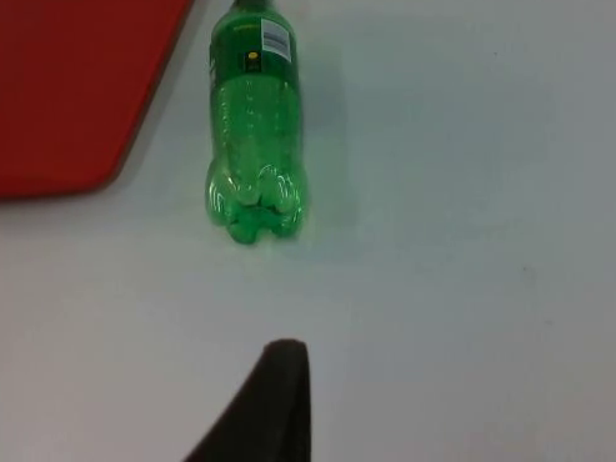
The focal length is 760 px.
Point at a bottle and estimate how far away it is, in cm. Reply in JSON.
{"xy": [256, 187], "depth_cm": 46.4}
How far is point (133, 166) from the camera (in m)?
0.523
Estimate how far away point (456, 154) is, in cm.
51.7
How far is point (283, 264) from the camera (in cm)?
46.5
